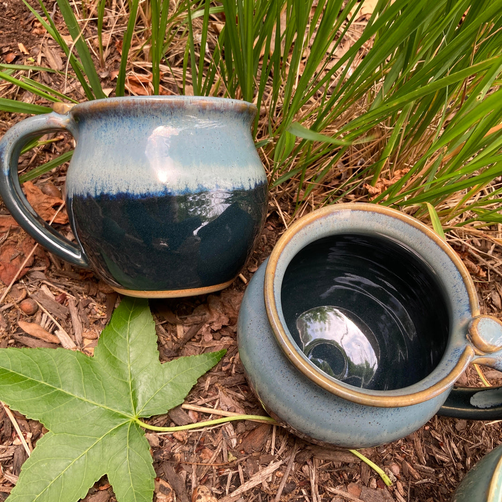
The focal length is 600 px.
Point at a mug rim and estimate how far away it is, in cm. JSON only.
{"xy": [313, 369], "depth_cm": 24.0}
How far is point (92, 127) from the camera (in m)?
0.278
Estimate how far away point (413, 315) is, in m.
0.316
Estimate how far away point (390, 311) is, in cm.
33.2
